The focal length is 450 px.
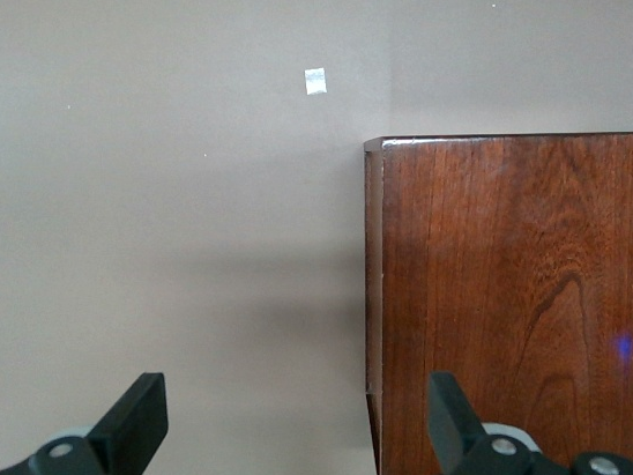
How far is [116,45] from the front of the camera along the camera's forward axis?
53.6 cm

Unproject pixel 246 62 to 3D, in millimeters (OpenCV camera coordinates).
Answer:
(-85, -212, 537)

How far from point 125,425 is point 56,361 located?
0.597m

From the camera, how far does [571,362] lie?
1.252ft

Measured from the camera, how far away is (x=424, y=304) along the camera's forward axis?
37.4 centimetres

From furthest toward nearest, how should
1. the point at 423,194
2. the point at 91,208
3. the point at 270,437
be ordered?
the point at 270,437 > the point at 91,208 > the point at 423,194

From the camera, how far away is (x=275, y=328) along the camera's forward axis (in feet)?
1.973

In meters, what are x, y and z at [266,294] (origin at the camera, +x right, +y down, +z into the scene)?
(-0.066, 0.074, 0.592)

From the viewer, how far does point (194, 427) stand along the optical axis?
63.3 centimetres

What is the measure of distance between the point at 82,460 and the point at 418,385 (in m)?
0.327

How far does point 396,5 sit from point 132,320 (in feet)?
1.723

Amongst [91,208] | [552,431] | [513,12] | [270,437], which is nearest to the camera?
[552,431]

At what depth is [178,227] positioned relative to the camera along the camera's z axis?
579 millimetres

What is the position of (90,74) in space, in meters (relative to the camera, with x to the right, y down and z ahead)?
(-0.280, -0.202, 0.543)

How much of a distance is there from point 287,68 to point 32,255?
0.416m

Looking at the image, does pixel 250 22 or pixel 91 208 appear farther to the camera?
pixel 91 208

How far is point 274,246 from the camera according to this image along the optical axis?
22.85 inches

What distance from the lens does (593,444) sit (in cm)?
39.6

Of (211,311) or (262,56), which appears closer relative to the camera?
(262,56)

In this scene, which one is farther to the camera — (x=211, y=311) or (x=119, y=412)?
(x=211, y=311)

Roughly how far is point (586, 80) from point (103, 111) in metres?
0.593

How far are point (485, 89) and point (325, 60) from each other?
198mm

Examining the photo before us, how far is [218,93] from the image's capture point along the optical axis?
0.545m
